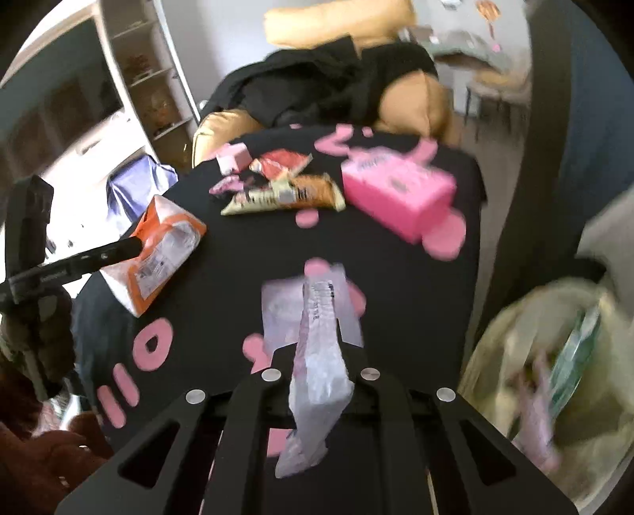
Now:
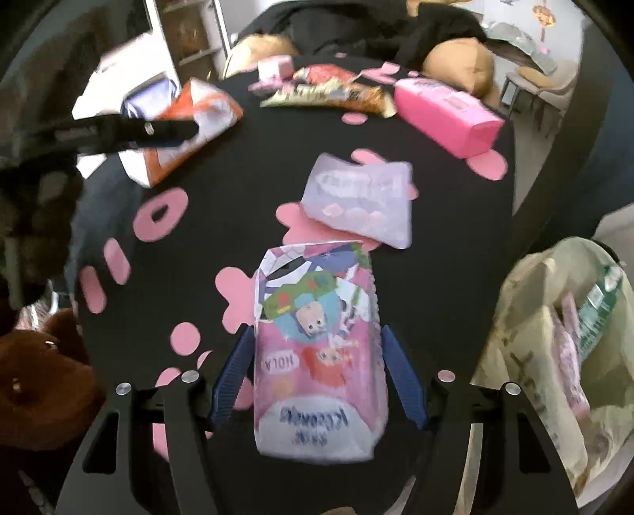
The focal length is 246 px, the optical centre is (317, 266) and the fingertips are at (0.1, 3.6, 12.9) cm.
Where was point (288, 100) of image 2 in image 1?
[244, 208]
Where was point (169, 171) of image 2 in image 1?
[151, 300]
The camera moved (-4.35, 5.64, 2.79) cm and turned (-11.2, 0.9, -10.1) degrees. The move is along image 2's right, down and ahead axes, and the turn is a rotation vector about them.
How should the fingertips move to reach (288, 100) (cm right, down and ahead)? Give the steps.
In image 1: (244, 208)
Lens distortion: too large to triangulate
Depth ≈ 24.4 cm
Right of the camera ≈ -3.5 cm
Down from the camera ≈ -20.1 cm
From the fingertips = (right, down, depth) - fingertips = (-3.5, -20.1, 24.4) - (0.1, 3.6, 12.9) = (-3.6, -23.7, 11.5) cm
Is that point where the fingertips would close? no
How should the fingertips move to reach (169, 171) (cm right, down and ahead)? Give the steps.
In image 1: (151, 300)
Lens distortion: too large to triangulate
Depth ≈ 20.2 cm
Right of the camera ≈ -15.0 cm
Down from the camera ≈ -9.7 cm
From the fingertips = (right, down, depth) - fingertips = (-15.0, -9.7, 20.2) - (0.1, 3.6, 12.9) = (-15.1, -13.3, 7.3) cm
Is that point where the fingertips would close? no
